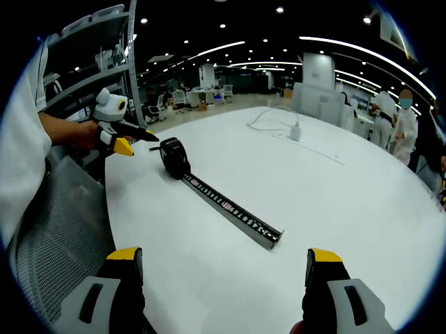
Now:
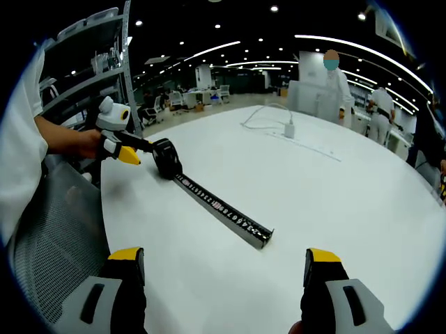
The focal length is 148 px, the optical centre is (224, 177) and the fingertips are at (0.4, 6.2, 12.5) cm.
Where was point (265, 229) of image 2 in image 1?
[275, 230]
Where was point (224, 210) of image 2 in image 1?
[234, 211]
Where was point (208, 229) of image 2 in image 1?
[217, 229]
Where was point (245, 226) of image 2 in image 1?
[256, 227]
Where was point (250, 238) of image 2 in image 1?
[260, 239]
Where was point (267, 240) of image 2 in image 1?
[277, 241]
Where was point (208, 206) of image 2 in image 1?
[217, 206]
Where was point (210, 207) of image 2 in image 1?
[220, 207]
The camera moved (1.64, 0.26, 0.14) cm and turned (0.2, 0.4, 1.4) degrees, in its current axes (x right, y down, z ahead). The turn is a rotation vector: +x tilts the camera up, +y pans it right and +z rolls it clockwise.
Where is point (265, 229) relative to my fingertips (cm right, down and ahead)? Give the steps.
Match in image 1: (275, 230)
Lens distortion: too large to triangulate
Depth ≈ 19.3 cm
Right of the camera ≈ 5.8 cm
Down from the camera ≈ 7.3 cm
From the fingertips = (right, down, depth) - fingertips = (5.8, 7.3, 19.3) - (0.4, 6.2, 12.5) = (5.4, 1.1, 6.8) cm
Between the fingers? no
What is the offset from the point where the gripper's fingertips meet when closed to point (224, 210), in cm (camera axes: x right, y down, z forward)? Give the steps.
Match in image 1: (234, 211)
Lens distortion: small
Without the rotation = (234, 211) rotated by (-0.2, -0.4, -1.4) degrees = (234, 211)
Disparity in x = 234 - 224 = 10 px
Pixels from centre = 234 - 224 = 10 px
Depth = (focal length * move right - pixels from centre * move ahead) / disparity = (148 * 1.64 - 10 * 0.14) / 10 = (242.72 - 1.4) / 10 = 241.32 / 10 = 24.1 cm
Right of the camera = (x - centre x) * depth / focal length = (224 - 224) * 24.1 / 148 = 0.0 cm
Down from the camera = (y - centre y) * depth / focal length = (210 - 177) * 24.1 / 148 = 5.4 cm
From the fingertips = (right, down, depth) - fingertips = (0.0, 5.4, 24.1) - (0.4, 6.2, 12.5) = (-0.4, -0.8, 11.6) cm
Between the fingers? no
